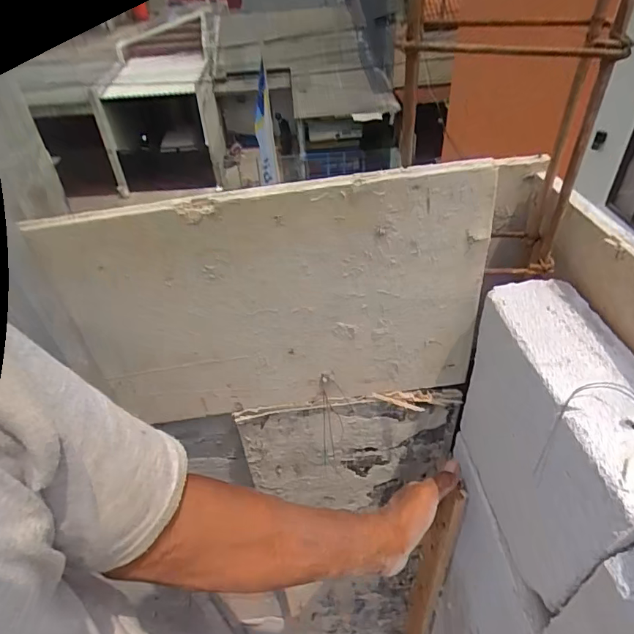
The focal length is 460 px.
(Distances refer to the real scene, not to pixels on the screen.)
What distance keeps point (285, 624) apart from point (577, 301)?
901 mm

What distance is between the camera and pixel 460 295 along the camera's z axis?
16.18 inches

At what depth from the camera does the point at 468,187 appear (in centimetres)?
34.7

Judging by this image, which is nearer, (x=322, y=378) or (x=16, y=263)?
(x=16, y=263)

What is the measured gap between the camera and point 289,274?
0.38 metres

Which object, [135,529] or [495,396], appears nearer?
[135,529]

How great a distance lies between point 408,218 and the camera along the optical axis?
0.36 meters

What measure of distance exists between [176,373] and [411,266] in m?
0.24

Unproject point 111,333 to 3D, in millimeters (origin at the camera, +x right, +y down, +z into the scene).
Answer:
(-180, 14, 404)

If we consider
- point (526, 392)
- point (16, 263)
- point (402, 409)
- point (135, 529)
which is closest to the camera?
point (135, 529)

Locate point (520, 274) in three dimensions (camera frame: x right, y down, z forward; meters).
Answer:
(0.181, -0.038, 0.409)

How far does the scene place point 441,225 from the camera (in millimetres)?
364

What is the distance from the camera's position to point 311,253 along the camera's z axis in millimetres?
371

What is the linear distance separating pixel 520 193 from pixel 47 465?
1.507 ft

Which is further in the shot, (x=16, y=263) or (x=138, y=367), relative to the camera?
(x=138, y=367)

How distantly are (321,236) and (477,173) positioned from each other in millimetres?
125

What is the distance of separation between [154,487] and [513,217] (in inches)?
16.55

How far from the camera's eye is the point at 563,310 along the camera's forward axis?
37.4 cm

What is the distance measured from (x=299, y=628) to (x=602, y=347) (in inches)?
35.69

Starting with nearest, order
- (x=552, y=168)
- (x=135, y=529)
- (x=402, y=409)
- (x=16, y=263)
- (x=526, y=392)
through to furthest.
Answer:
(x=135, y=529)
(x=16, y=263)
(x=552, y=168)
(x=526, y=392)
(x=402, y=409)

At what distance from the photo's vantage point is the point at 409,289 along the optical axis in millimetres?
404

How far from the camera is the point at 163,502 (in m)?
0.34

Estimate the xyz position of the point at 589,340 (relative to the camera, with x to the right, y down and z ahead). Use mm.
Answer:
(205, 18, 346)
